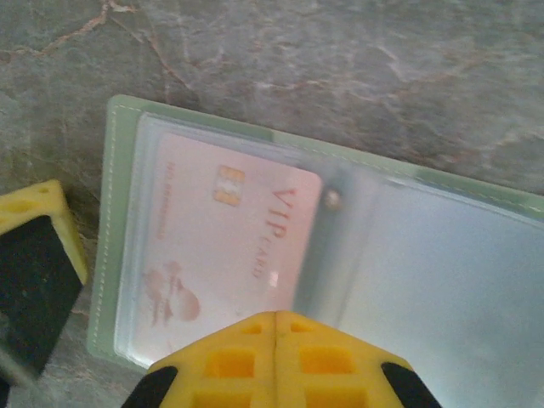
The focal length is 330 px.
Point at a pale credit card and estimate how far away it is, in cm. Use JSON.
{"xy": [231, 217], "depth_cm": 11.2}
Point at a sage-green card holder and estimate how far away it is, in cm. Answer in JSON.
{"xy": [418, 259], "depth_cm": 9.5}
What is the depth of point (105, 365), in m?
0.15
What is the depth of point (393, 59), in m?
0.09
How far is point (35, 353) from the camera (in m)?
0.11
